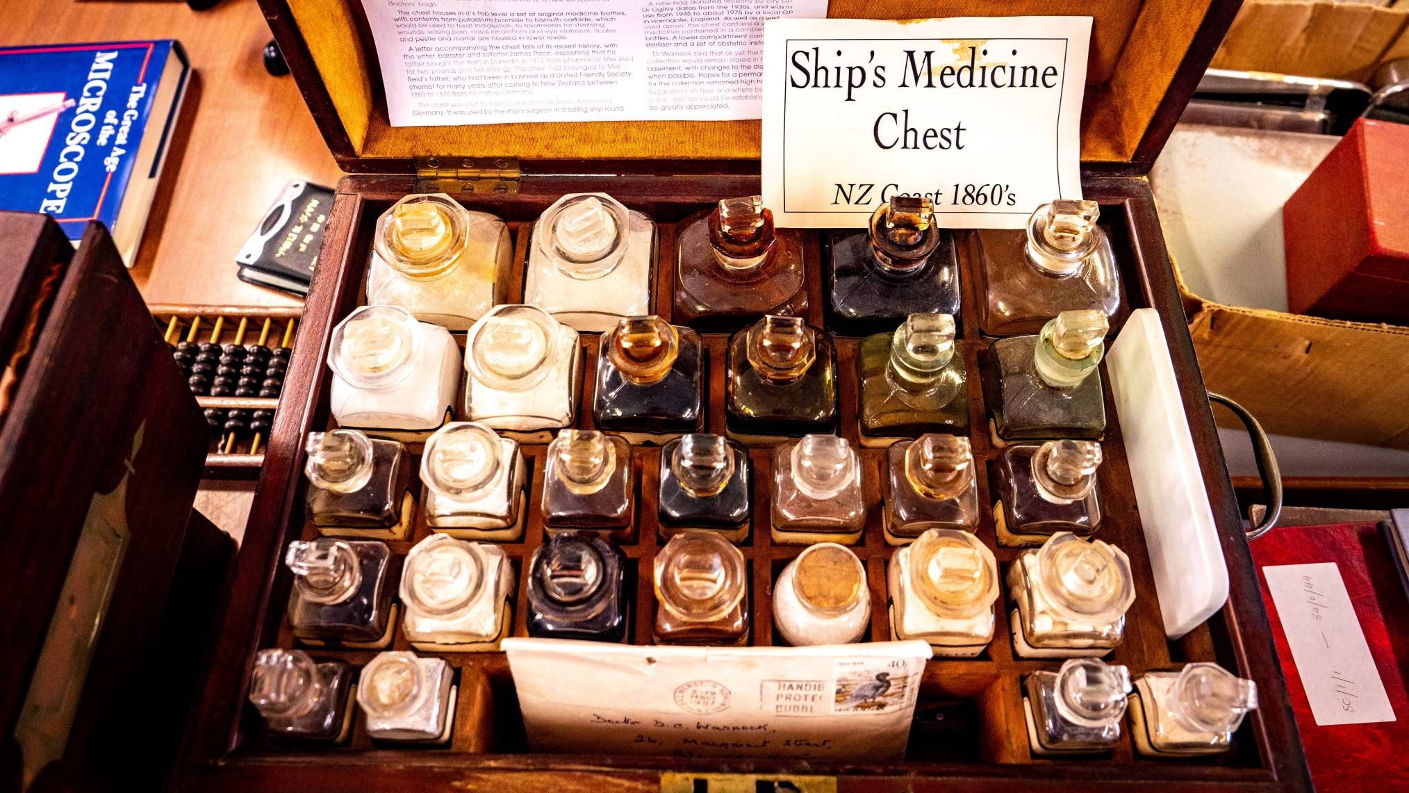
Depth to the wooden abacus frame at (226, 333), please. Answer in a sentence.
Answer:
From the viewpoint of this photo, the wooden abacus frame at (226, 333) is 66.2cm away.
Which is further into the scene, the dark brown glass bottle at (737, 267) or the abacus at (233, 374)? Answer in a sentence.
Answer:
As for the dark brown glass bottle at (737, 267) and the abacus at (233, 374), the farther away is the abacus.
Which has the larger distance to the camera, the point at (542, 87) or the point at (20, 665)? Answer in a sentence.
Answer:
Looking at the point at (542, 87) and the point at (20, 665), the one further back is the point at (542, 87).
